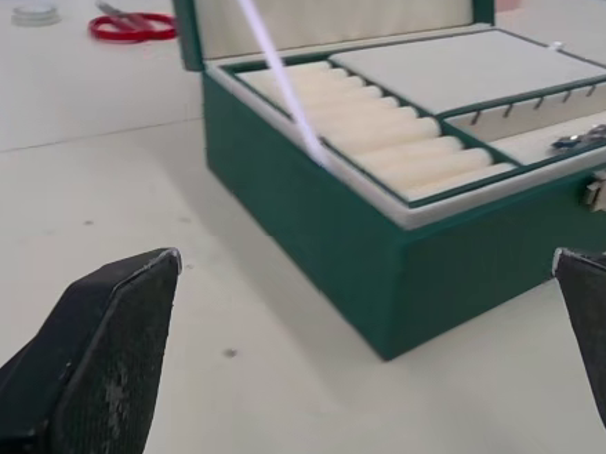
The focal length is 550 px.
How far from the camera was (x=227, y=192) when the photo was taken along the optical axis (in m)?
0.300

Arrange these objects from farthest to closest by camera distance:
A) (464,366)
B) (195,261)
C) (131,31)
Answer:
1. (131,31)
2. (195,261)
3. (464,366)

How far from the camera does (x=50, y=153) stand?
1.078 feet

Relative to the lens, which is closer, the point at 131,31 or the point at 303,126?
the point at 303,126

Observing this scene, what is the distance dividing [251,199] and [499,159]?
0.389ft

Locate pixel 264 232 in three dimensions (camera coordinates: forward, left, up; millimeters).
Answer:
(270, 19, -2)

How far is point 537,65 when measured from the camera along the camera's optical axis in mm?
322

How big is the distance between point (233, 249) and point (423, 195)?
10.5 centimetres

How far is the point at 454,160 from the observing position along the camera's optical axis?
0.216 m

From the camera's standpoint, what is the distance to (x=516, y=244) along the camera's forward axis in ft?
0.696

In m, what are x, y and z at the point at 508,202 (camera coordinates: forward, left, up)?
(0.194, -0.074, 0.009)

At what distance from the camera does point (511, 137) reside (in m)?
0.282

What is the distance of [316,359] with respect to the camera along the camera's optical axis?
20.4 centimetres

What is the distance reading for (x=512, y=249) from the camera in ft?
0.693

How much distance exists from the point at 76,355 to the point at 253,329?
6.11 inches

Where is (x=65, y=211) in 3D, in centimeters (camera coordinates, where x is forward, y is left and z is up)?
(27.9, 12.0, 0.8)

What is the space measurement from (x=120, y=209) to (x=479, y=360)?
18.8cm

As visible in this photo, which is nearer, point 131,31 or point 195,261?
point 195,261

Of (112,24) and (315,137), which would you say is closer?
(315,137)

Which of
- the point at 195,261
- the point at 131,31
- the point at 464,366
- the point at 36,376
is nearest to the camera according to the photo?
the point at 36,376

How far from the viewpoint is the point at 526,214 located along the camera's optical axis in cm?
20.4

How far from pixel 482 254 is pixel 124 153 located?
0.740 ft

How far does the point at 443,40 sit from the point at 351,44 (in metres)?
0.065
